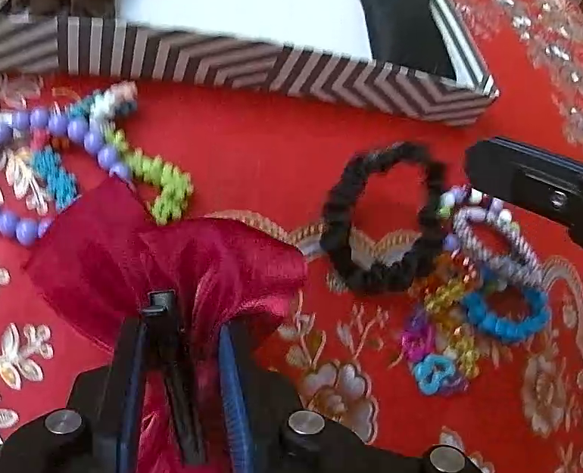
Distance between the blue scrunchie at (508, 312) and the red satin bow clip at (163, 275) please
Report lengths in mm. roughly 203 mm
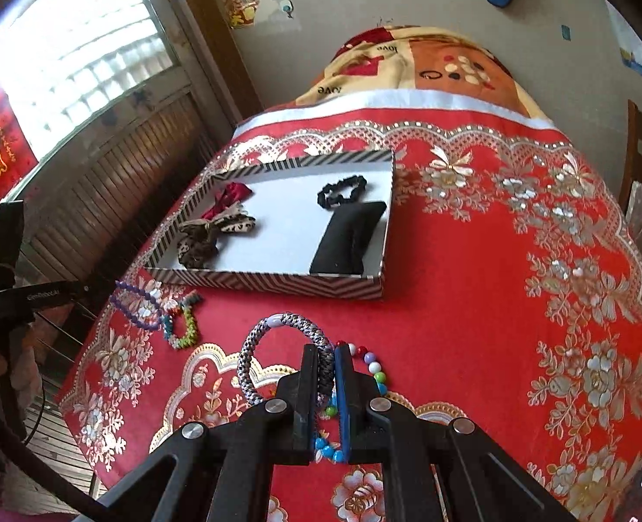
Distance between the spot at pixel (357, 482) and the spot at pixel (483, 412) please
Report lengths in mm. roughly 108 mm
